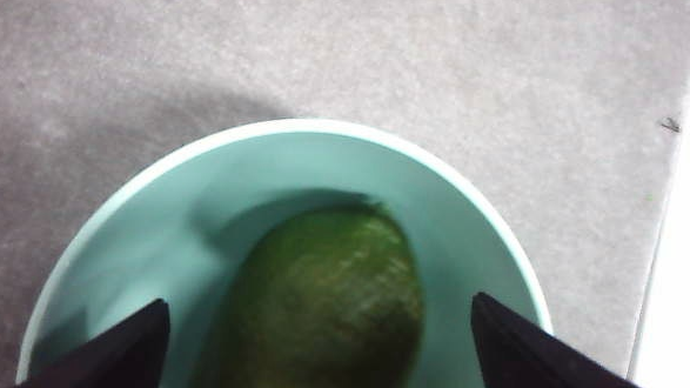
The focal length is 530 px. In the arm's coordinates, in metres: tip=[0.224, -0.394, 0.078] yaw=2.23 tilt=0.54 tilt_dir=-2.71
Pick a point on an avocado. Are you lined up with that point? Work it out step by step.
Avocado: at (314, 336)
Where the gripper would land: (325, 310)
Offset right in the picture ≈ -0.002 m
Offset up in the picture ≈ -0.006 m
Picture right, in the arm's axes = (cos(yaw), sin(yaw)) = (cos(2.23), sin(2.23)) = (-0.612, 0.790)
Picture up, in the arm's axes = (-sin(yaw), cos(yaw)) = (-0.790, -0.612)
Move = offset right × picture right + offset up × picture up = -0.002 × (-0.612, 0.790) + (-0.006) × (-0.790, -0.612) = (0.006, 0.002) m
Target = tip + move = (0.224, -0.394) + (0.006, 0.002) = (0.230, -0.392) m
Distance to move = √(0.006² + 0.002²) = 0.006 m
Lined up (within 0.02 m)? 0.006 < 0.02, so yes
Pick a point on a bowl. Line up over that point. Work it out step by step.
Bowl: at (172, 216)
Where the gripper would land: (325, 310)
Offset right in the picture ≈ -0.038 m
Offset up in the picture ≈ 0.024 m
Picture right, in the arm's axes = (cos(yaw), sin(yaw)) = (cos(2.23), sin(2.23)) = (-0.612, 0.790)
Picture up, in the arm's axes = (-sin(yaw), cos(yaw)) = (-0.790, -0.612)
Move = offset right × picture right + offset up × picture up = -0.038 × (-0.612, 0.790) + 0.024 × (-0.790, -0.612) = (0.004, -0.045) m
Target = tip + move = (0.224, -0.394) + (0.004, -0.045) = (0.228, -0.439) m
Distance to move = √(0.004² + (-0.045)²) = 0.045 m
Lined up to begin with (within 0.02 m)? 0.045 ≥ 0.02, so no
